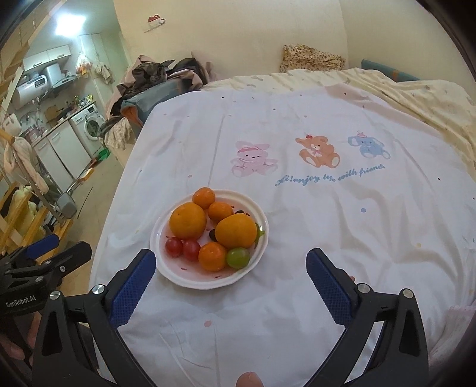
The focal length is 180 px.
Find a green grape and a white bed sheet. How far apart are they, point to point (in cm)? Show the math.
Green grape: pixel (238, 257), depth ≈ 23.4 cm
White bed sheet: pixel (297, 226), depth ≈ 27.9 cm
Difference in the image plane ≈ 10.3 cm
Depth difference = 27.9 - 23.4 = 4.5 cm
Total distance = sqrt(difference in the image plane^2 + depth difference^2) = sqrt(10.3^2 + 4.5^2) = 11.2 cm
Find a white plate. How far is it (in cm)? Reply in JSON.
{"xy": [178, 278], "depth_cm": 23.5}
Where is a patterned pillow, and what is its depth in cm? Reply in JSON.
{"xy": [312, 59], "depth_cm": 114.0}
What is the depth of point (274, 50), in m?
1.19
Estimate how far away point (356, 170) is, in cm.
32.7
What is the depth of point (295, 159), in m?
0.39
